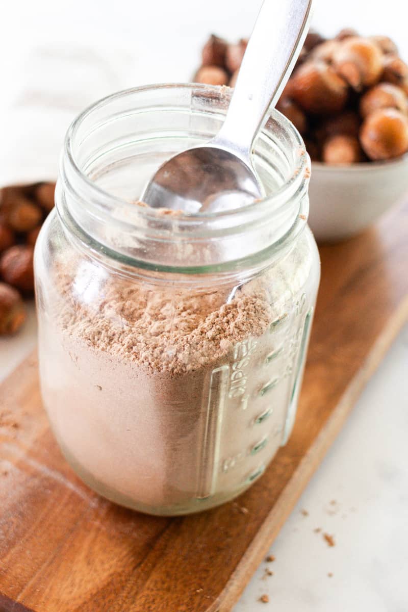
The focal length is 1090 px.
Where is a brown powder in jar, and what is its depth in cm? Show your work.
Position in the image: (151, 384)
Edge pixels: (149, 509), (151, 288)
Size in the image = √((151 - 149)² + (509 - 288)²) = 221 px
Real size ≈ 6.3 cm
Distance = focal length × real size / size in the image = 1090 × 6.3 / 221 = 31.1 cm
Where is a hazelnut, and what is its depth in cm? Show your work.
Position in the image: (317, 88)
Edge pixels: (291, 76), (346, 102)
Size in the image = √((346 - 291)² + (102 - 76)²) = 61 px
Real size ≈ 2.4 cm
Distance = focal length × real size / size in the image = 1090 × 2.4 / 61 = 42.9 cm
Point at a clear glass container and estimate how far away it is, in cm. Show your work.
Position in the image: (172, 308)
Edge pixels: (169, 85), (172, 513)
Size in the image = √((172 - 169)² + (513 - 85)²) = 428 px
Real size ≈ 12.4 cm
Distance = focal length × real size / size in the image = 1090 × 12.4 / 428 = 31.6 cm
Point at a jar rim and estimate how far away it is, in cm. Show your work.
Position in the image: (198, 217)
Edge pixels: (64, 153), (306, 189)
Size in the image = √((306 - 64)² + (189 - 153)²) = 245 px
Real size ≈ 6.6 cm
Distance = focal length × real size / size in the image = 1090 × 6.6 / 245 = 29.4 cm
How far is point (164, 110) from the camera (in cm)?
33.9
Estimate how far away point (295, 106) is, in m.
0.449
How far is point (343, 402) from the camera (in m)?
0.404
